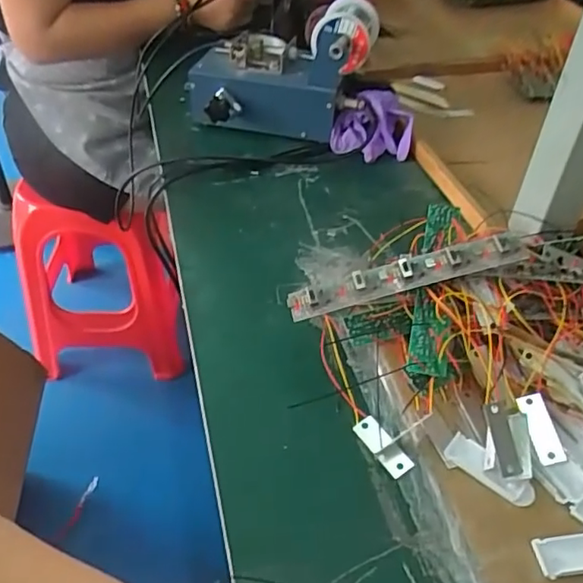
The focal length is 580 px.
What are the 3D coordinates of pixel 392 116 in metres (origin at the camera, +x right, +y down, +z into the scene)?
(0.110, -0.191, 0.635)

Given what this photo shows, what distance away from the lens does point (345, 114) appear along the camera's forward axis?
635 mm

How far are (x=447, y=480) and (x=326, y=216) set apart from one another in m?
0.290

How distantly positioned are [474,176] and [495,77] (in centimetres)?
21.6

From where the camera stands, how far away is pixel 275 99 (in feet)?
2.160

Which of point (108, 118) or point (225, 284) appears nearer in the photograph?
point (225, 284)

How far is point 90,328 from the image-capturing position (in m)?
1.289

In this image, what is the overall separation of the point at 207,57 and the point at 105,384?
97.1 centimetres

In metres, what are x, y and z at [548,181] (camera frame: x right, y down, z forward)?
(0.199, -0.086, 0.450)

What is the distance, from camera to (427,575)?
1.090 feet

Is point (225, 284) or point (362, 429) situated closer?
point (362, 429)

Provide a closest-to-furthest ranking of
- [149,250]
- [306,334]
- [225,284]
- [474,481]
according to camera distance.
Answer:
[474,481], [306,334], [225,284], [149,250]

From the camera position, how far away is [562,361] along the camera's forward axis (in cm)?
40.7

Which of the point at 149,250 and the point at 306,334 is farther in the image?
the point at 149,250

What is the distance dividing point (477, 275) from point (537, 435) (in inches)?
4.64

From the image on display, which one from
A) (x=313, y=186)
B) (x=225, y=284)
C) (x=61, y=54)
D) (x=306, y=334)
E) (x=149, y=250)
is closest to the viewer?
(x=306, y=334)

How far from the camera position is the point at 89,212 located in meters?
1.073

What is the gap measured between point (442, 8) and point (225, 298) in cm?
73.1

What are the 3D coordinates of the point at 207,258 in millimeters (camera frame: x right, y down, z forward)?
(-78, -31, 543)

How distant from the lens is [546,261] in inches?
17.47

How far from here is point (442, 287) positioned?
41.4 cm

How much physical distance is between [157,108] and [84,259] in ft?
2.978

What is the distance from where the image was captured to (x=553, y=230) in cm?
47.5
